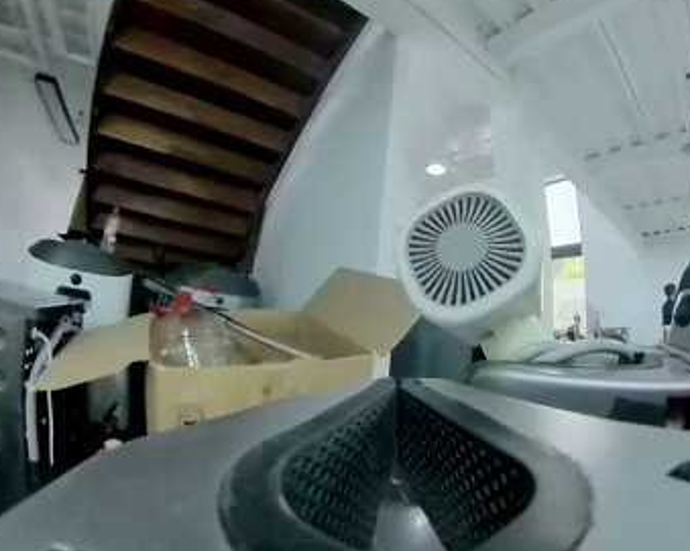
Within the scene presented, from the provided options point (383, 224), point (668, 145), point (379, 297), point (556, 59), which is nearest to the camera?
point (379, 297)

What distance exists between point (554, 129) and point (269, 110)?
90.67 inches

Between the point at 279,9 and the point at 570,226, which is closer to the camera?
the point at 279,9

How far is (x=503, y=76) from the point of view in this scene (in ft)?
4.841

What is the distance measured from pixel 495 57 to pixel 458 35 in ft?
1.095

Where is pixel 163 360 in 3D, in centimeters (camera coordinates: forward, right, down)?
(84.4, -52.0, 25.2)

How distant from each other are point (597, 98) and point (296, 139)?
2.339 meters

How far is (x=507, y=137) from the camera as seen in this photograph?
5.300ft

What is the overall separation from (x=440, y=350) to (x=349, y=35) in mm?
1735

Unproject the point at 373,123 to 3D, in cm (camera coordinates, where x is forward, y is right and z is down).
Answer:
(133.9, 12.1, -72.4)

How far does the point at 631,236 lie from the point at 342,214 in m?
5.610

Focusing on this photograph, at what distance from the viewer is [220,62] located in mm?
1480

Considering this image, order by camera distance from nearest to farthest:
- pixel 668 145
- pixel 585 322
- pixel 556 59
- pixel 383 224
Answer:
1. pixel 383 224
2. pixel 556 59
3. pixel 668 145
4. pixel 585 322

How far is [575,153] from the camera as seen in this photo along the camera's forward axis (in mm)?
2289

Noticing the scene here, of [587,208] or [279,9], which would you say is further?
[587,208]

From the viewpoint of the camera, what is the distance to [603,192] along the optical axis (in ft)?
9.080

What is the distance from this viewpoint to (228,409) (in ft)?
2.132

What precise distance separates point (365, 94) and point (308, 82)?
41.8 cm

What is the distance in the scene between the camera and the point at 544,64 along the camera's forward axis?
1.498 m

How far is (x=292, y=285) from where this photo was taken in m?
1.858

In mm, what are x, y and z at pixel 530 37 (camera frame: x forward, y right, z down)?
(1175, 984, -1295)

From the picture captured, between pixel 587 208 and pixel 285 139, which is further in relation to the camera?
pixel 587 208

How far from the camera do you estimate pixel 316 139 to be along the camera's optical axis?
6.468ft
